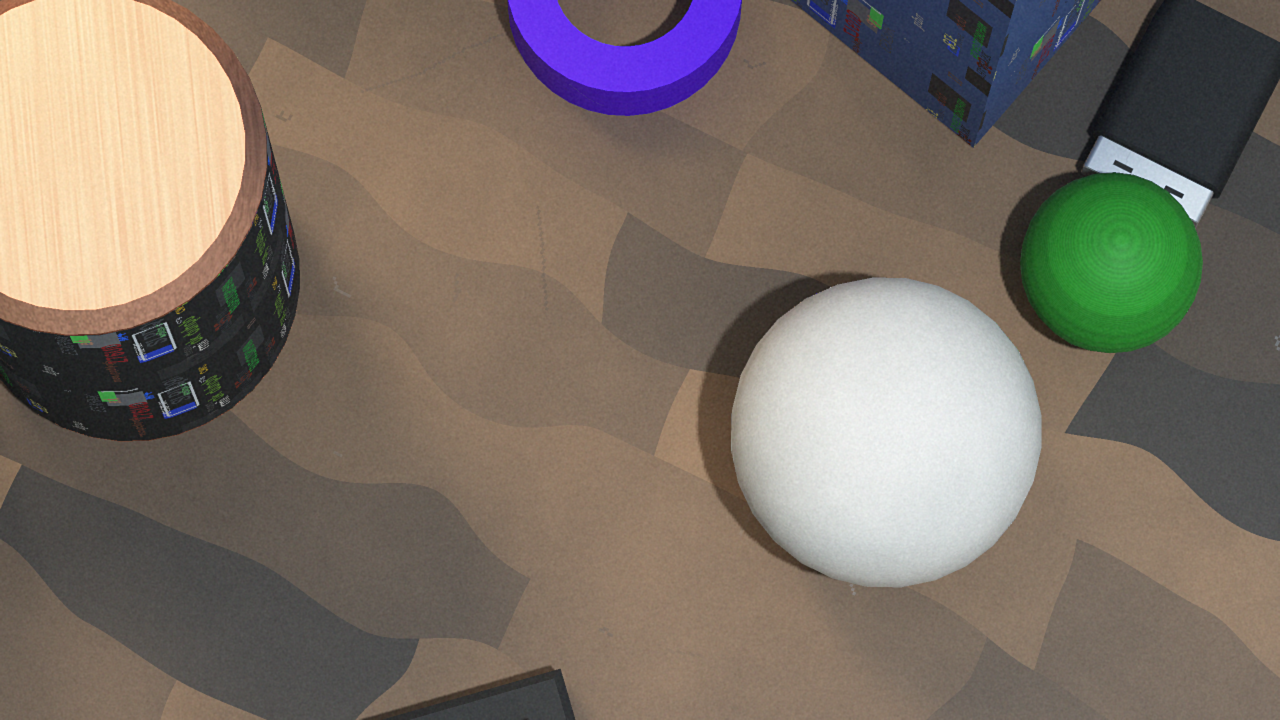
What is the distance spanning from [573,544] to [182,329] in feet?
0.40

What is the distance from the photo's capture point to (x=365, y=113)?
3.371 ft

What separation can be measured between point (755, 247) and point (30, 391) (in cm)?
16.6

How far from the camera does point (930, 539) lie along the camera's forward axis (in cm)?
95.4

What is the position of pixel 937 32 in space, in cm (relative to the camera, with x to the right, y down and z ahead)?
(6.4, -7.0, 97.4)

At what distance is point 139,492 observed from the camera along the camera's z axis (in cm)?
100.7

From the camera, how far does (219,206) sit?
0.91 metres

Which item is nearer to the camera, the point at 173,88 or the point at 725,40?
the point at 173,88

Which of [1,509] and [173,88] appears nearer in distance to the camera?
[173,88]

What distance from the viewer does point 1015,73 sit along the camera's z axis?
99.7 cm

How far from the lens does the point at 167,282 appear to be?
90.5 cm

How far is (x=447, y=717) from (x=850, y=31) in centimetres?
17.9

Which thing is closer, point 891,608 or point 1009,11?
point 1009,11

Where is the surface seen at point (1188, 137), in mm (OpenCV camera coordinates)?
(122, -50, 1016)

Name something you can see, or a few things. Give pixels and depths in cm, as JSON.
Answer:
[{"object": "plug", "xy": [1187, 103], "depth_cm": 101.8}]

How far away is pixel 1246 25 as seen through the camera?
1022mm

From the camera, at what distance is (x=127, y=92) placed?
0.91 m

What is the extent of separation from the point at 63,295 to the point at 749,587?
18.2 cm
